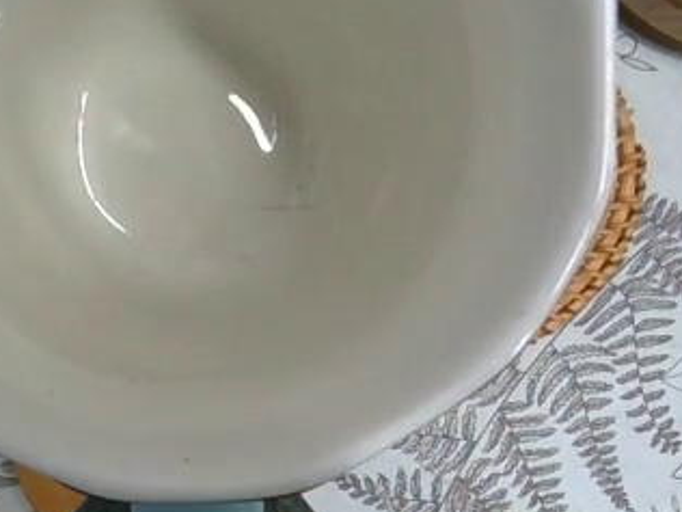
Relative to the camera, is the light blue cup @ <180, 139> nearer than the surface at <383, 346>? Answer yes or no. no
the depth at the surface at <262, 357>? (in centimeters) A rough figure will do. 11cm or so.
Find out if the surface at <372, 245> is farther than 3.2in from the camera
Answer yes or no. yes
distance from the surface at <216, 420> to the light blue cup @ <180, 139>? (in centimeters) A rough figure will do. Roughly 4cm.
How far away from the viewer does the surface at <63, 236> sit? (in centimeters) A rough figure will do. Roughly 12cm from the viewpoint.
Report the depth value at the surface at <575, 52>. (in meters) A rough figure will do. Somewhere near 0.10m.
